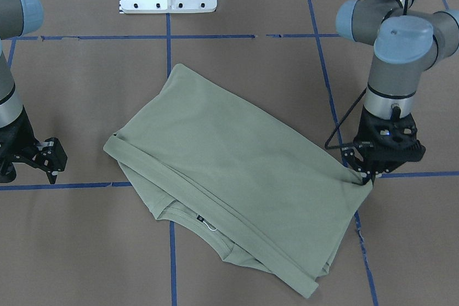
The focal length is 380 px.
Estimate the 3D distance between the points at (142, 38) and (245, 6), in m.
0.31
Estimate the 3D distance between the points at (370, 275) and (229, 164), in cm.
36.5
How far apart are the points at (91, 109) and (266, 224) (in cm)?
48.1
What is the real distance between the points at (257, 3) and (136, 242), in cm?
71.8
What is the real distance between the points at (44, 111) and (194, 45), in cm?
40.9
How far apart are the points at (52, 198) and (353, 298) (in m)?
0.65
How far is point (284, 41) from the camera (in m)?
1.01
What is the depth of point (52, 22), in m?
1.00
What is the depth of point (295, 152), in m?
0.85
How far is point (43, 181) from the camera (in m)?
0.82
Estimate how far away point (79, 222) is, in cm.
79.0
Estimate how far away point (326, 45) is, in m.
1.01
